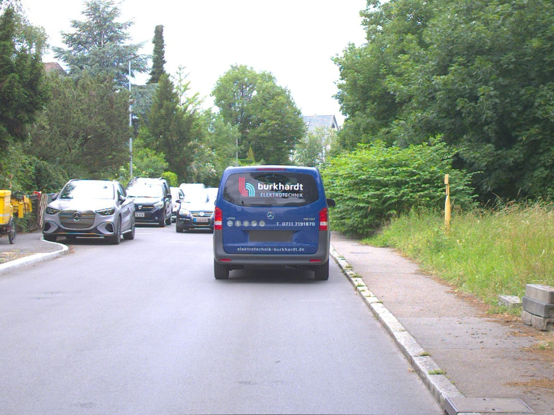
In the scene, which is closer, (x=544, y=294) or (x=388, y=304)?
(x=544, y=294)

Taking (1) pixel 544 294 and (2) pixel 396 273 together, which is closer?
(1) pixel 544 294

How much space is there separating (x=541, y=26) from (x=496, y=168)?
7569 mm

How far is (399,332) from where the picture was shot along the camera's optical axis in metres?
12.1

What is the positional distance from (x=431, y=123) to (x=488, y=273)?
68.2ft

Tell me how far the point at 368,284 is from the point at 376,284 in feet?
1.05

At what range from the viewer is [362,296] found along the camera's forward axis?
16.6m

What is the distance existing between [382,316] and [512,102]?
2024 cm

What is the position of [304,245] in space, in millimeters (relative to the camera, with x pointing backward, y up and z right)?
(-18046, -572, 425)

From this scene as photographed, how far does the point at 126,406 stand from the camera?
27.2 ft

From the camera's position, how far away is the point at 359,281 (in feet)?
63.3

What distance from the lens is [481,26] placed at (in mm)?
34489

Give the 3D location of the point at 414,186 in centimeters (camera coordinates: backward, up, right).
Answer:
(-3129, 55, 362)

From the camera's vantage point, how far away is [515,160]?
33861 mm

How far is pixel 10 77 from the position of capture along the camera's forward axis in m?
30.3

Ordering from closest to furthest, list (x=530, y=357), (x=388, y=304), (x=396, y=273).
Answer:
(x=530, y=357)
(x=388, y=304)
(x=396, y=273)

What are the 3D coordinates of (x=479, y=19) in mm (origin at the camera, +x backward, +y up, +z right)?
(-35268, 5569, 6022)

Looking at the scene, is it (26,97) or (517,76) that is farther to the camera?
(517,76)

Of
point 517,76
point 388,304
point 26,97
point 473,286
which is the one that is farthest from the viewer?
point 517,76

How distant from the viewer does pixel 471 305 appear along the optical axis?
1487 centimetres

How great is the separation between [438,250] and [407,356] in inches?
472

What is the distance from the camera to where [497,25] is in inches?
1310

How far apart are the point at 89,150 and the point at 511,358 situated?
34.9 metres
